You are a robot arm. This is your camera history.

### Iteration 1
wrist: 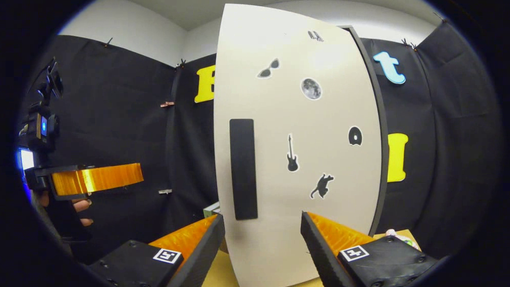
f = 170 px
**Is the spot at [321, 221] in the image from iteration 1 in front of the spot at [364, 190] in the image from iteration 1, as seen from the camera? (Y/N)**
Y

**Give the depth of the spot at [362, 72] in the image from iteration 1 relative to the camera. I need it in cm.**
about 29.5cm


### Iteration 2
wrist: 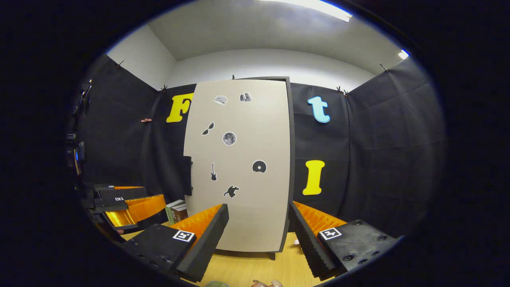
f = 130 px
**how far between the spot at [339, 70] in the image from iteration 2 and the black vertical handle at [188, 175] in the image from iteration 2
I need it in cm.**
about 184.9cm

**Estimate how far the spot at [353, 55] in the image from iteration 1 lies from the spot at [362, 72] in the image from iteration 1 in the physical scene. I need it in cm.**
about 5.9cm

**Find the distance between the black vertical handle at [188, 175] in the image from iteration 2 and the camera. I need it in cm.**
about 37.4cm

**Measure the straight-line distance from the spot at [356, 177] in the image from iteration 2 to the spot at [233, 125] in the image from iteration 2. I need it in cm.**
about 102.2cm

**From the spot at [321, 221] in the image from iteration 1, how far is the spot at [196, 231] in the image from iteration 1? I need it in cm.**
about 10.2cm

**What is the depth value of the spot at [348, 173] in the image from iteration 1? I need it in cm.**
about 27.3cm

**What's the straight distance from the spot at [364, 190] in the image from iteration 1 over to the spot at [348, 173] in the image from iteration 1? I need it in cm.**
about 7.4cm

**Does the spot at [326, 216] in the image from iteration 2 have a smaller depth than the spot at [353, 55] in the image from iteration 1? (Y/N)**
Y

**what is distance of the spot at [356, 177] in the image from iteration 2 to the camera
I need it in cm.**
about 76.8cm

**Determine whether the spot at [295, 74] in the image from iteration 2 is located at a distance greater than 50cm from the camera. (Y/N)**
Y

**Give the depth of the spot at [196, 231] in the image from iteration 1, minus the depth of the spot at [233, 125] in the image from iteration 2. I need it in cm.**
-30.8cm

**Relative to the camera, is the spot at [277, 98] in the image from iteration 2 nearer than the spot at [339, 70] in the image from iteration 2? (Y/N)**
Y

